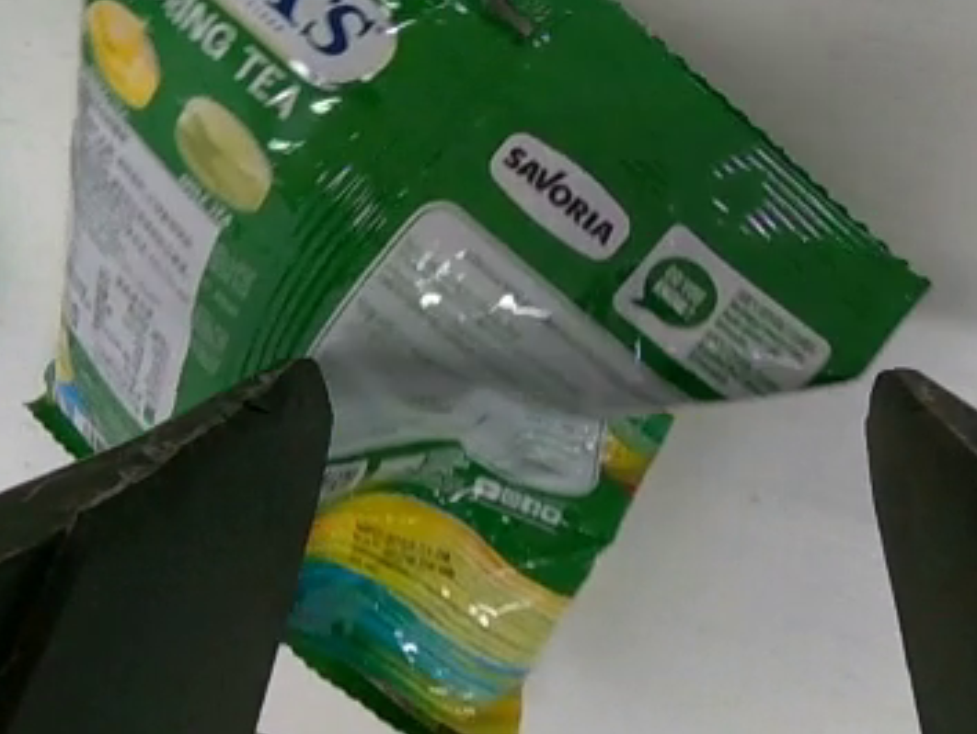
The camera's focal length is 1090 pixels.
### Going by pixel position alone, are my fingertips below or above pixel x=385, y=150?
below

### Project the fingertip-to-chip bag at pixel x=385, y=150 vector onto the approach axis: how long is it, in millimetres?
about 27 millimeters

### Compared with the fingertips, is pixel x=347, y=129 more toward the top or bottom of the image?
top

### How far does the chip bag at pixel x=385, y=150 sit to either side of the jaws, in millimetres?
left: 29 millimeters

